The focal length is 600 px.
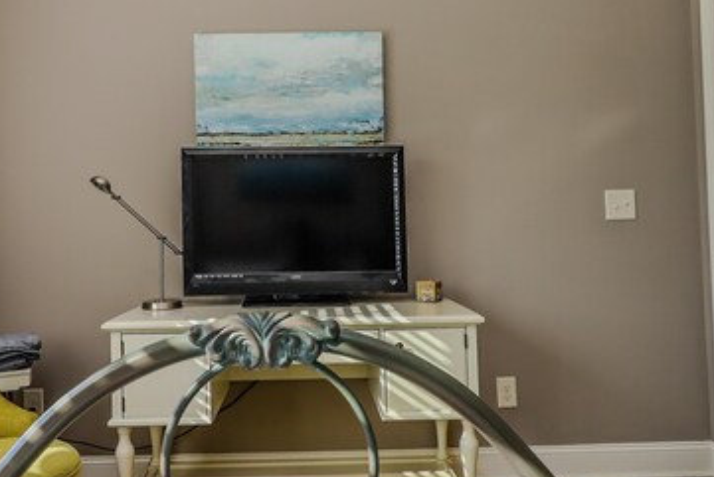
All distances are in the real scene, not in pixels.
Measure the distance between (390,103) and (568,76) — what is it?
2.47 feet

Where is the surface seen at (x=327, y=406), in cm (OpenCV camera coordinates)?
(-13, 69, 246)

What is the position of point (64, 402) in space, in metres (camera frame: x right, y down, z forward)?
(-0.25, 0.14, 0.49)

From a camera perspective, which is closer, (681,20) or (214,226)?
(214,226)

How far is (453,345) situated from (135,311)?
1168mm

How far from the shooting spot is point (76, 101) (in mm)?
2379

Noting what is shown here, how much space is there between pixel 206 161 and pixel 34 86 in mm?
822

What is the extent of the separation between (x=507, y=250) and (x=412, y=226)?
409mm

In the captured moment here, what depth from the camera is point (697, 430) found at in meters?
2.67

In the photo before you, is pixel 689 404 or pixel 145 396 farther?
pixel 689 404

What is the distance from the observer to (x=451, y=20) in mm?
2597

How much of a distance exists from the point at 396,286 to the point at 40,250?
1455mm

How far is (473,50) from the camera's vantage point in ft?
8.55

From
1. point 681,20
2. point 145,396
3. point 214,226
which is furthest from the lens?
point 681,20

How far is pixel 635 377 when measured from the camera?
2.65 meters

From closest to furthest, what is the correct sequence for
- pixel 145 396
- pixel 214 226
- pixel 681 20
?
pixel 145 396 < pixel 214 226 < pixel 681 20

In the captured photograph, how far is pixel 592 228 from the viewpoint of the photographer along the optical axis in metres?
2.64

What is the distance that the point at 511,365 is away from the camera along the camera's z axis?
8.45 ft

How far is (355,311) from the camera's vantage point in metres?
2.16

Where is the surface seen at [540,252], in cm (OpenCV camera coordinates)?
(75, 6, 261)

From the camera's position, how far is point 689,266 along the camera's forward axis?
2686mm

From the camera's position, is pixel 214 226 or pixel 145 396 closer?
pixel 145 396

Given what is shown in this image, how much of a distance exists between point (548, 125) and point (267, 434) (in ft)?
5.68
